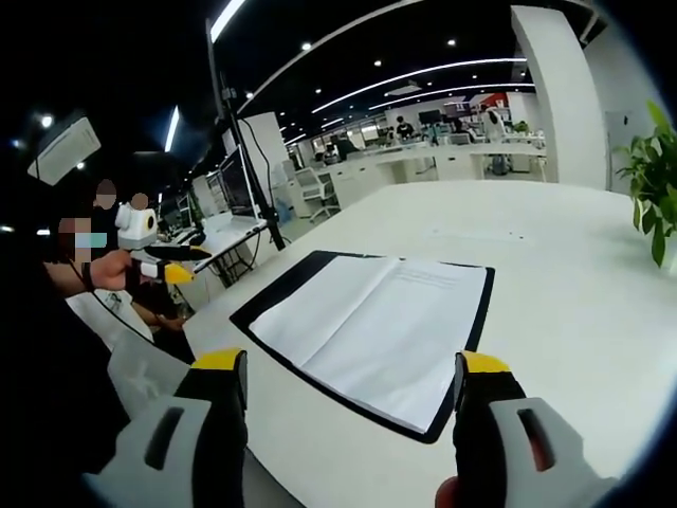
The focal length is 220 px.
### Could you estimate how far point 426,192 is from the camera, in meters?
0.89

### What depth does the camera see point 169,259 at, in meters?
0.33

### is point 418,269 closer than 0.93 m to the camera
yes

